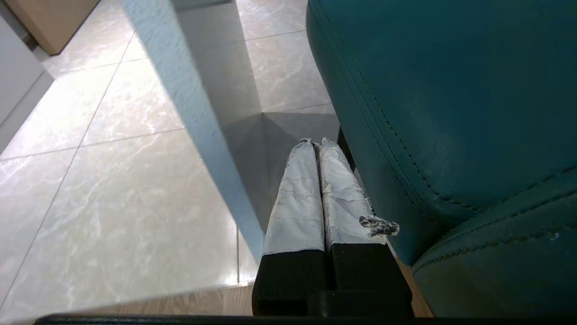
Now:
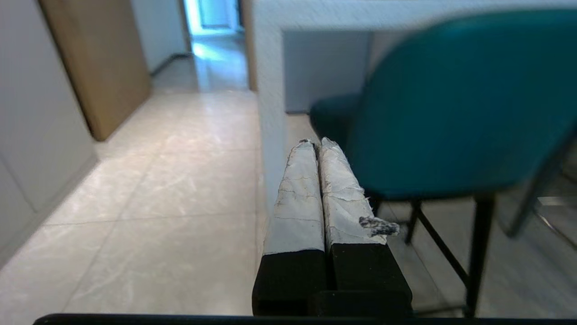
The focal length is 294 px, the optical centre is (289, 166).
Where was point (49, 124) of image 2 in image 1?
out of view
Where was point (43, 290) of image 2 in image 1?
[6, 231]
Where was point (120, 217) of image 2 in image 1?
[81, 142]
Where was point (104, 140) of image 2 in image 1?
[59, 53]
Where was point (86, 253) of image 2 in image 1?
[48, 187]
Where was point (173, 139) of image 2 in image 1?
[136, 42]
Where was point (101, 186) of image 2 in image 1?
[58, 109]
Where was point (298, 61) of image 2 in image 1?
out of view
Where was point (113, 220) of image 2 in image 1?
[74, 146]
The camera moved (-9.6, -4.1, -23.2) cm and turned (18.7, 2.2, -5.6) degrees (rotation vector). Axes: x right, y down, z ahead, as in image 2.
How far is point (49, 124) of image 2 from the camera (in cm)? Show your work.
In image 1: out of view, so can't triangulate
Depth ≈ 136.9 cm
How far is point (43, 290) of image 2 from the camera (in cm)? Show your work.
In image 1: (6, 231)
Lens distortion: small
Without the rotation = (6, 231) rotated by (-18.7, -2.2, 5.6) degrees = (-66, 313)
Disparity in x = -66 − 43 = -109 px
Pixels from centre = -66 − 289 = -355 px
Depth = (focal length × move right − pixels from centre × move ahead) / disparity = (294 × (-9.6) − (-355) × (-23.2)) / (-109) = (-2822.4 − 8236) / (-109) = -11058.4 / (-109) = 101.5 cm
